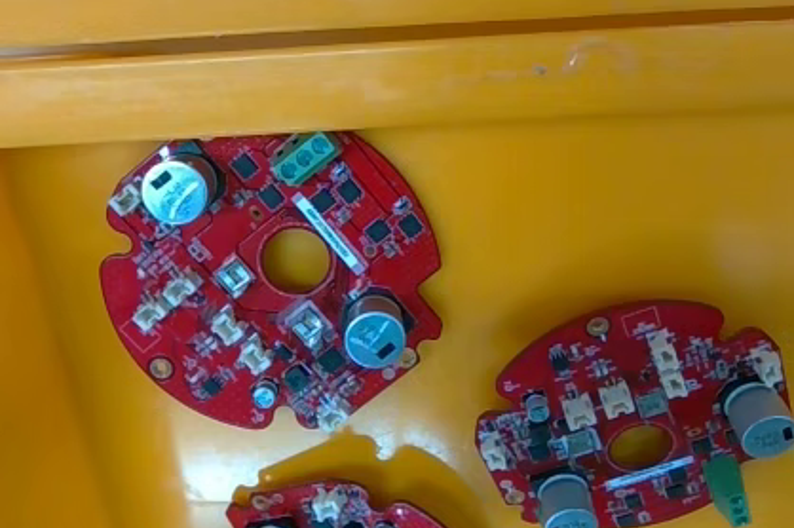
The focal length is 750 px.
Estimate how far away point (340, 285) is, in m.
0.210
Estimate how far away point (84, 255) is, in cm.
21.4
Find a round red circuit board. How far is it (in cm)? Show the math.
Location: (665, 371)
Edge pixels: (477, 443), (785, 387)
Size in pixels = sqrt((785 - 477)^2 + (443 - 387)^2) = 313 px
Physical size: about 9.0 cm
Distance from the camera = focal length * physical size / size in pixels = 750 * 9.0 / 313 = 21.6 cm
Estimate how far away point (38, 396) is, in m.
0.218
